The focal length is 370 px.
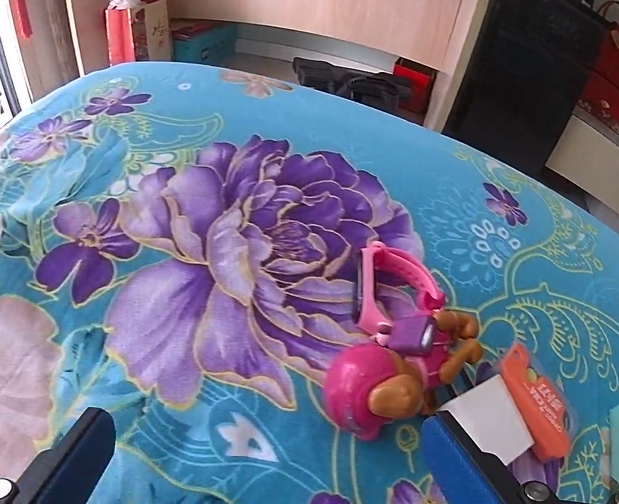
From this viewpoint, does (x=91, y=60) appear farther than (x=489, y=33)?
Yes

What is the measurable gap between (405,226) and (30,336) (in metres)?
0.240

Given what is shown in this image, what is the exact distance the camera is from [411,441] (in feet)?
0.506

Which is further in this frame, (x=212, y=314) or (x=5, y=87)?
(x=5, y=87)

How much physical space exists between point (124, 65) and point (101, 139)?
0.659ft

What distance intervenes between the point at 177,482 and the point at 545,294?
26.1 cm

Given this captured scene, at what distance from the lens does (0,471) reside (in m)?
0.101

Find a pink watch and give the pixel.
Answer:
[385,288]

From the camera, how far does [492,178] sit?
11.80 inches

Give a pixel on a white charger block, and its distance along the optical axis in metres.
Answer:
(492, 420), 0.144 metres

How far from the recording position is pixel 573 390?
186mm

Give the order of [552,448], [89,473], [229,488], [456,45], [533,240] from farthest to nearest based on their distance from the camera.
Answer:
[456,45], [533,240], [552,448], [229,488], [89,473]

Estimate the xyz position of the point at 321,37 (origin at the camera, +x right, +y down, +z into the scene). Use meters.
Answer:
(0.075, -0.911, 1.373)

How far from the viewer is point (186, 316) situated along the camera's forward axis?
17.6 cm

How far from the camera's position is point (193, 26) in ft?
4.049

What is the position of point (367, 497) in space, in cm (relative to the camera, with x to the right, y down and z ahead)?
(2.8, 10.4, 13.2)

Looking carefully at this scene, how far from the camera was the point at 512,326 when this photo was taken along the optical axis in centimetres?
20.8

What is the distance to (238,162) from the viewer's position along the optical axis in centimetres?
26.1

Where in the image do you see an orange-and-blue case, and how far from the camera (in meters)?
[537, 402], 0.158 meters

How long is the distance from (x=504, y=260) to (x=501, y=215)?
0.159 feet
